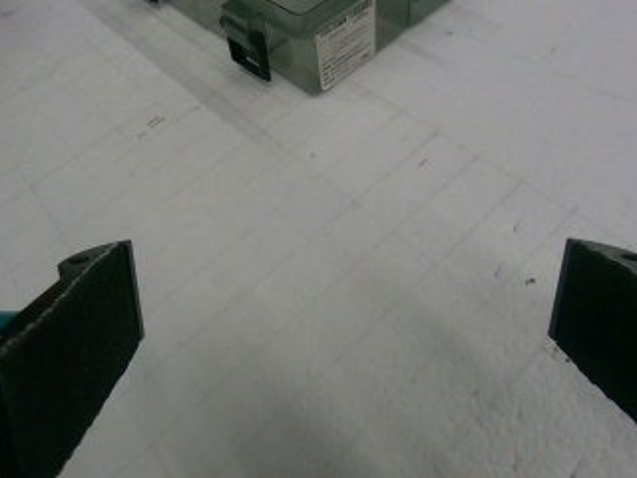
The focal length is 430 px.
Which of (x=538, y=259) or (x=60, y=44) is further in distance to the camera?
(x=60, y=44)

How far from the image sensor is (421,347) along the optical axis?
13.4cm

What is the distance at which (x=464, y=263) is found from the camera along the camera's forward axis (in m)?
0.148

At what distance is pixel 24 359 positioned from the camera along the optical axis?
0.057m

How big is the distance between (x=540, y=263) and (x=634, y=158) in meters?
0.059

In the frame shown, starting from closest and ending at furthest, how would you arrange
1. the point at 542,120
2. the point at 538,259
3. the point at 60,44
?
the point at 538,259 → the point at 542,120 → the point at 60,44

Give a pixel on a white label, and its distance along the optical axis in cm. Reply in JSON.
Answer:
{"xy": [345, 44], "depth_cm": 18.8}

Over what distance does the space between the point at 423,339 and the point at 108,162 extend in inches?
6.22

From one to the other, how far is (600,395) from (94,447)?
14.8 cm

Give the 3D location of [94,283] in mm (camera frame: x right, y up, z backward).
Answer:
(-40, -8, -75)

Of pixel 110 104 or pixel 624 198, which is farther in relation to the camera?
pixel 110 104

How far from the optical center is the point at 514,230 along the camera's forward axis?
152 mm

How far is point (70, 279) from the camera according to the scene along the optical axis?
7.1 centimetres

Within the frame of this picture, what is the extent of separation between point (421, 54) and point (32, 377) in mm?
204

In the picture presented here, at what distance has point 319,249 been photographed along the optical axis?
15.7cm

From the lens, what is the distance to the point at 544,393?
0.124 metres

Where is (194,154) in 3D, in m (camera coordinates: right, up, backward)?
(-0.056, 0.038, -0.191)

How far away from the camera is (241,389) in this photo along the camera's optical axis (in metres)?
0.134
